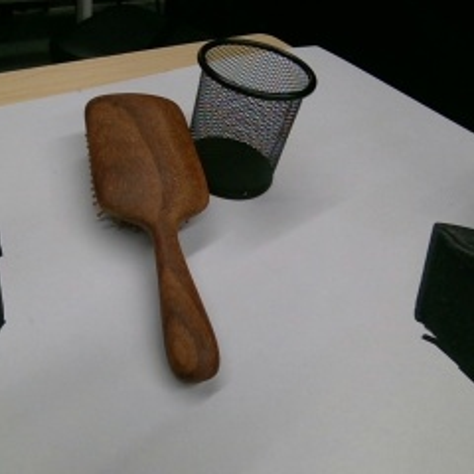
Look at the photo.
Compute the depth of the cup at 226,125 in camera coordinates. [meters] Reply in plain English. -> The cup at 226,125 lies at roughly 0.32m from the camera.
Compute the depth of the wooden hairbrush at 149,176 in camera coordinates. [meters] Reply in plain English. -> The wooden hairbrush at 149,176 lies at roughly 0.30m from the camera.
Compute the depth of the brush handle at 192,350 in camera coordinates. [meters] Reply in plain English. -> The brush handle at 192,350 lies at roughly 0.23m from the camera.
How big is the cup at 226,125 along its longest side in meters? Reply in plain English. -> Measured along its longest side, the cup at 226,125 is about 0.13m.
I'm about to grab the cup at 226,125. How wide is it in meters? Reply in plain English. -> The cup at 226,125 is approximately 0.08m in width.
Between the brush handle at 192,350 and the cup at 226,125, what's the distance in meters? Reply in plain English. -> The segment joining the brush handle at 192,350 and the cup at 226,125 has a length of 0.17m.
